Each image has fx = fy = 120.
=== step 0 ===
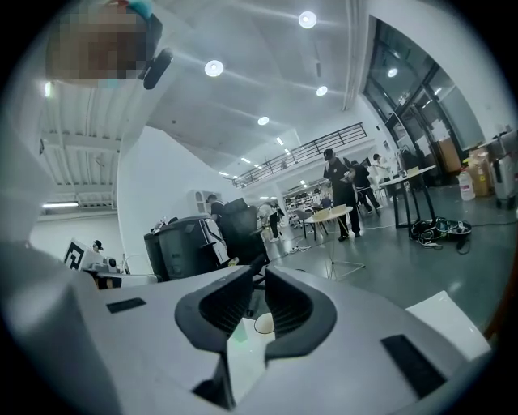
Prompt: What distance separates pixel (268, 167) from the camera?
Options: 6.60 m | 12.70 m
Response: 6.60 m

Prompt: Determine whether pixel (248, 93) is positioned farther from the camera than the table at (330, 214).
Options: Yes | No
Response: Yes

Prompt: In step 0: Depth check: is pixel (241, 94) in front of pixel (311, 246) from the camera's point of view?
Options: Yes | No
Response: No

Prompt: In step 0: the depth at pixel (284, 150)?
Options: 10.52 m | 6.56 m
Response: 6.56 m

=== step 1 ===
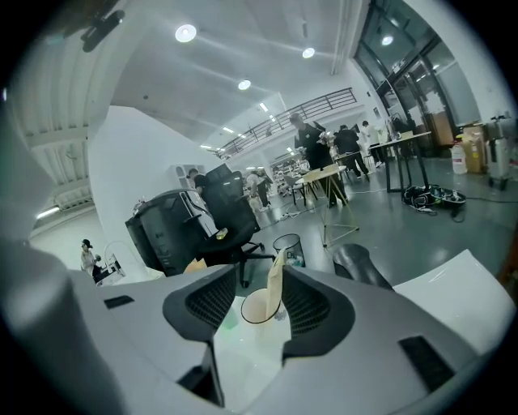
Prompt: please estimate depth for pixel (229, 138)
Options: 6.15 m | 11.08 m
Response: 6.15 m

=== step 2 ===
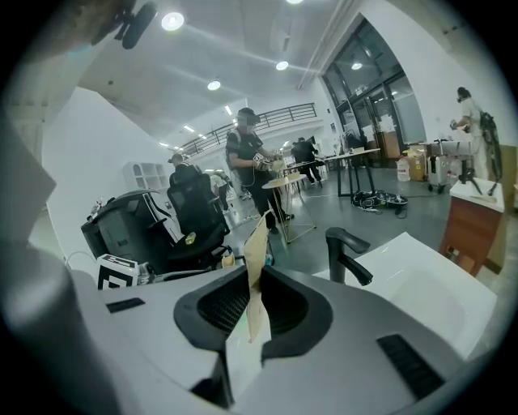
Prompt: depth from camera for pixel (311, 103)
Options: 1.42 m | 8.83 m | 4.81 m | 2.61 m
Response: 4.81 m

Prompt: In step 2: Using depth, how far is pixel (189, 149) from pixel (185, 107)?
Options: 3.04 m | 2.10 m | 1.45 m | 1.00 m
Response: 2.10 m

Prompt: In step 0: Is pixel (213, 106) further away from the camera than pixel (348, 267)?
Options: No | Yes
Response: Yes

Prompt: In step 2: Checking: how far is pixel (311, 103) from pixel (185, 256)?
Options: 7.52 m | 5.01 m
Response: 7.52 m

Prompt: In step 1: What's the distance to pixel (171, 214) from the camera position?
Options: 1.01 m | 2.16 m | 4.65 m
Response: 1.01 m

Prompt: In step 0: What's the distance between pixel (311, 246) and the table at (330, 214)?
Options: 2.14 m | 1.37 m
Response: 1.37 m

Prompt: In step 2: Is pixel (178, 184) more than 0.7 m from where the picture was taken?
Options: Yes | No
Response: Yes

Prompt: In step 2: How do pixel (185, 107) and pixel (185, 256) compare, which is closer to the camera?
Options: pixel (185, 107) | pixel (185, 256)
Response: pixel (185, 256)

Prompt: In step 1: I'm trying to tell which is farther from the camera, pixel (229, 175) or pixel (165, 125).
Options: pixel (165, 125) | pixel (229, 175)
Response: pixel (165, 125)

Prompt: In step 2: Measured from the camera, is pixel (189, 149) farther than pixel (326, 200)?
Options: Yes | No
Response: Yes

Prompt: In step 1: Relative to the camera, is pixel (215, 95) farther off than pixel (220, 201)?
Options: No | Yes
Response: Yes

